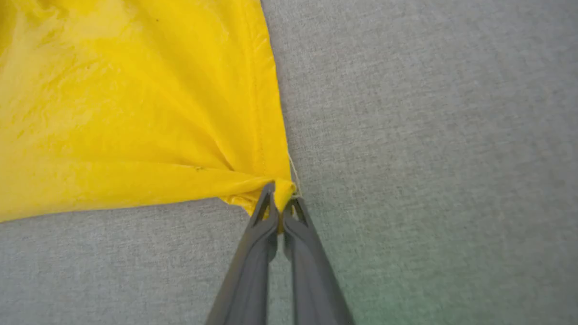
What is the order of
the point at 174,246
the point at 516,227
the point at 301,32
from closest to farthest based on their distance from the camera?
the point at 516,227
the point at 174,246
the point at 301,32

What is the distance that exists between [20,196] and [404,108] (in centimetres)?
22.1

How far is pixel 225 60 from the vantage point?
0.128 meters

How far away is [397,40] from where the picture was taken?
0.417 feet

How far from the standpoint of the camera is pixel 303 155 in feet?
0.378

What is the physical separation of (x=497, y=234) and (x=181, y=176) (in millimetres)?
137

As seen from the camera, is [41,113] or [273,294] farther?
[41,113]

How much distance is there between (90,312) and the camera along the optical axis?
11.6cm

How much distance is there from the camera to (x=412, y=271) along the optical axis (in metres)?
0.096

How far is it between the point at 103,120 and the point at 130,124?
0.020 meters

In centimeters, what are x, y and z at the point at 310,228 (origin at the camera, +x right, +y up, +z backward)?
(0.7, -2.1, -7.7)

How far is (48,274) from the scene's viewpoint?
0.125m

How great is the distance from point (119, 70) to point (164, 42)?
0.034 m

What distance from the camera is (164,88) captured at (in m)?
0.130

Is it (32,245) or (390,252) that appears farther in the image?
(32,245)

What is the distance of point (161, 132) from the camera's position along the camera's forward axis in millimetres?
124

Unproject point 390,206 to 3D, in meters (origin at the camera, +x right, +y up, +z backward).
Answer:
(0.043, -0.019, -0.103)

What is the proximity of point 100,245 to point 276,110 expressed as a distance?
0.118 metres

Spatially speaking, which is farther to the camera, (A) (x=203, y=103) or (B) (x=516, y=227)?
(A) (x=203, y=103)

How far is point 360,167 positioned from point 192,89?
95 millimetres

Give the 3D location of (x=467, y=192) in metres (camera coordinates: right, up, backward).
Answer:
(0.074, -0.013, -0.100)

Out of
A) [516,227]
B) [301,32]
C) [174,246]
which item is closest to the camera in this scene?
[516,227]

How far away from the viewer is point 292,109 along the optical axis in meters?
0.123
